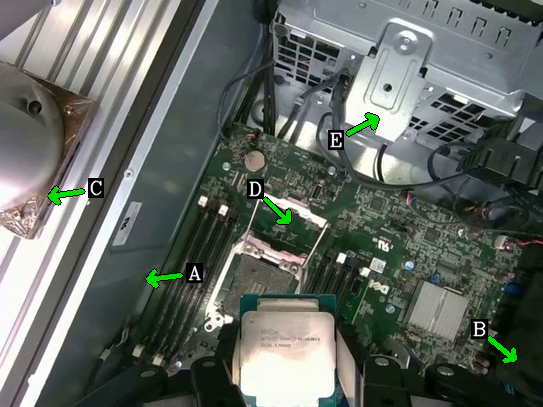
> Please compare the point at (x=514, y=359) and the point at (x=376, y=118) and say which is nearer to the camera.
point at (x=376, y=118)
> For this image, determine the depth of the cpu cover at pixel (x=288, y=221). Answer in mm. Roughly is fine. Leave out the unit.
320
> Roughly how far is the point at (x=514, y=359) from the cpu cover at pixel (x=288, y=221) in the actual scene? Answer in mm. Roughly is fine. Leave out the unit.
223
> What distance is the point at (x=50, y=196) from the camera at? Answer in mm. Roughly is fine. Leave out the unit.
346
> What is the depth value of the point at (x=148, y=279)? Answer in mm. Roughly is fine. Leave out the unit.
305
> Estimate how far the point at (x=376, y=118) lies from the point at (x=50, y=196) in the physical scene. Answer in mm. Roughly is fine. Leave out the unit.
326
